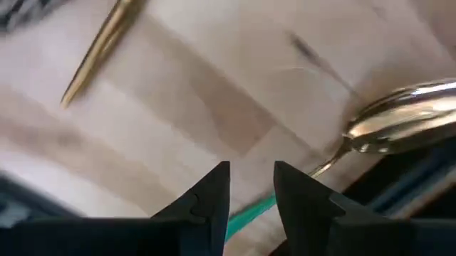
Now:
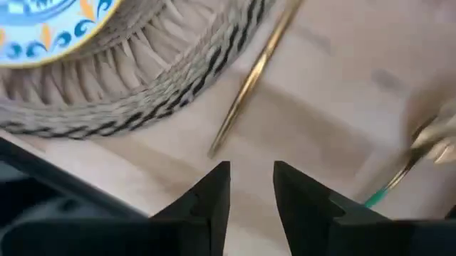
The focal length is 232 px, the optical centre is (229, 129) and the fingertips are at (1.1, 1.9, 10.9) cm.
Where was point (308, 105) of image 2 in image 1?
[205, 59]
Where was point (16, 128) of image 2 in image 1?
out of view
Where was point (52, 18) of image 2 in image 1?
out of view
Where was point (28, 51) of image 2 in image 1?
out of view
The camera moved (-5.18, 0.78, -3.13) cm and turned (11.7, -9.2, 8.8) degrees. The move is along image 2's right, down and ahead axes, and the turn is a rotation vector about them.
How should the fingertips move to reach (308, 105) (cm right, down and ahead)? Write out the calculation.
Same point in image 1: (205, 59)
Lens distortion: small
With the camera's turn undone = (205, 59) rotated by (-11.7, 9.2, -8.8) degrees = (236, 110)
Parallax in x = 236 - 308 = -72 px
Pixels from centre = 236 - 229 = 7 px
Depth = (focal length · move right - pixels from centre · move ahead) / parallax = (232 · (-5.18) - 7 · (-3.13)) / (-72) = (-1201.76 - (-21.91)) / (-72) = -1179.85 / (-72) = 16.4 cm
Right of the camera = (x - centre x) · depth / focal length = (308 - 229) · 16.4 / 232 = 5.6 cm
Down from the camera = (y - centre y) · depth / focal length = (105 - 129) · 16.4 / 232 = -1.7 cm
From the fingertips = (right, down, depth) - fingertips = (5.6, -1.7, 16.4) - (1.1, 1.9, 10.9) = (4.5, -3.6, 5.5) cm
Between the fingers? no
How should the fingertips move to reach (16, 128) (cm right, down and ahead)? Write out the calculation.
Same point in image 1: out of view, so can't triangulate
Estimated depth ≈ 18.9 cm
Right of the camera ≈ -17.6 cm
Down from the camera ≈ -0.1 cm
From the fingertips = (right, down, depth) - fingertips = (-17.6, -0.1, 18.9) - (1.1, 1.9, 10.9) = (-18.7, -2.0, 8.0) cm
Between the fingers? no
